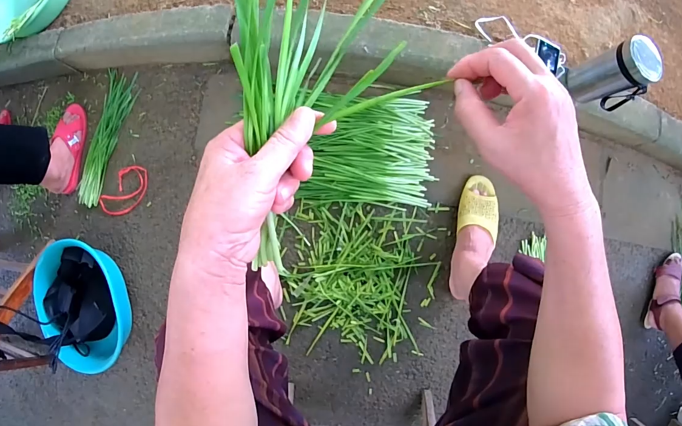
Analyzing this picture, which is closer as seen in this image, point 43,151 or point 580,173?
point 580,173

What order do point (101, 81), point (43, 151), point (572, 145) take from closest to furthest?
point (572, 145), point (43, 151), point (101, 81)

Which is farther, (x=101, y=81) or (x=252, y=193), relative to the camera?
(x=101, y=81)

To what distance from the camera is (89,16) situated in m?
0.712

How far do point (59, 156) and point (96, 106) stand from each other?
0.169 meters

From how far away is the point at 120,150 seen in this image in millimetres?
807

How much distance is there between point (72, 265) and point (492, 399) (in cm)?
90.4

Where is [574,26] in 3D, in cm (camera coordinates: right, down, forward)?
(59.2, -48.9, 73.0)

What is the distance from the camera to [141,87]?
803mm

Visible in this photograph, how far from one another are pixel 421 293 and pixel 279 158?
0.615 m

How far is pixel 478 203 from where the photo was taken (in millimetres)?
747

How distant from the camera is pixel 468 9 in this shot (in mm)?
724

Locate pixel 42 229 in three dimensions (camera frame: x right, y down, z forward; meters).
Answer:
(-0.854, 0.029, 0.815)

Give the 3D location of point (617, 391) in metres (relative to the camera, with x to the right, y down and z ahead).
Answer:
(0.237, 0.147, 0.225)

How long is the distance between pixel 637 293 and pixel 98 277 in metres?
1.390

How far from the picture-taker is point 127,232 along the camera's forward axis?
2.614 feet

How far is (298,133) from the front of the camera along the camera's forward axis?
25.8 cm

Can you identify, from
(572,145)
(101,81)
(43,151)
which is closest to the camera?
(572,145)

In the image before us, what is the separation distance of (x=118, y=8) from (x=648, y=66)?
1.147 meters

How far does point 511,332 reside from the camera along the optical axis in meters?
0.387

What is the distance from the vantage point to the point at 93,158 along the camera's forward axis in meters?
0.793

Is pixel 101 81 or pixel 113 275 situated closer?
pixel 113 275

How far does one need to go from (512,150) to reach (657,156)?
2.948 ft
